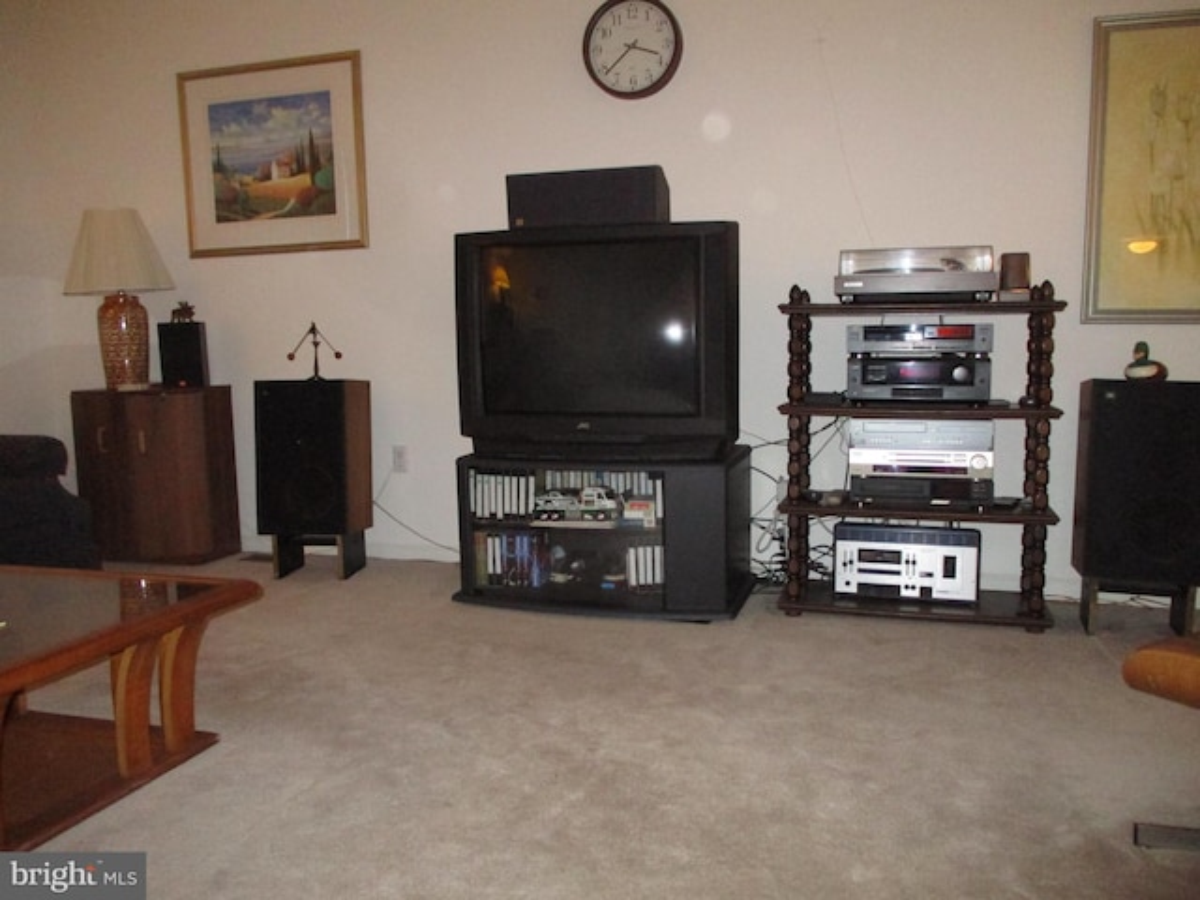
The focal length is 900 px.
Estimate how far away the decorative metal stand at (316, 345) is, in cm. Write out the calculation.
Edges: (316, 323), (288, 361)
Physical span ≈ 20.1 cm
Span in the image = √((316 - 288)² + (361 - 323)²) = 47 px
Distance = focal length · physical span / span in the image = 900 · 20.1 / 47 = 384.9 cm
